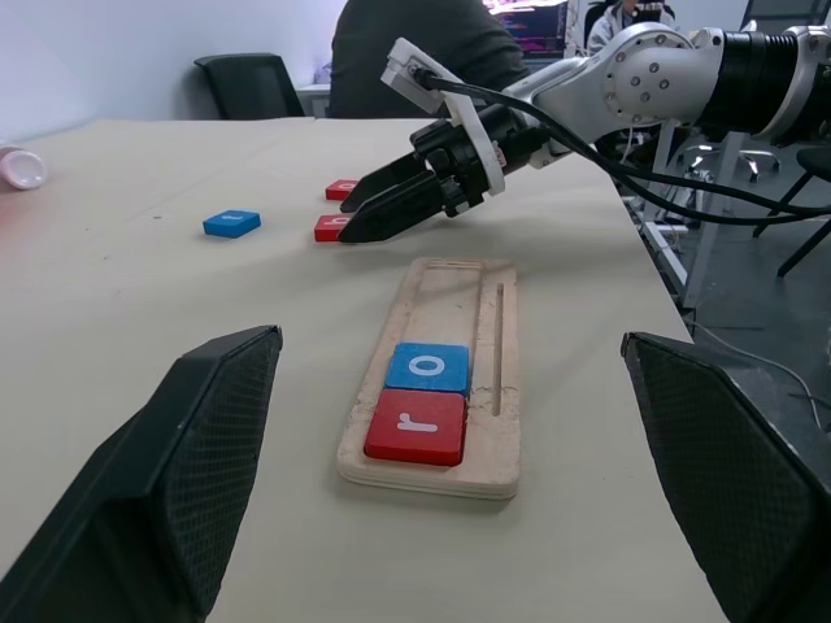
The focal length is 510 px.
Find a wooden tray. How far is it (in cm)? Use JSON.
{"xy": [455, 301], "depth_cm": 25.9}
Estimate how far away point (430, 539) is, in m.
0.15
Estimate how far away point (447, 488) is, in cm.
15.8
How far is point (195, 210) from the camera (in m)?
0.41
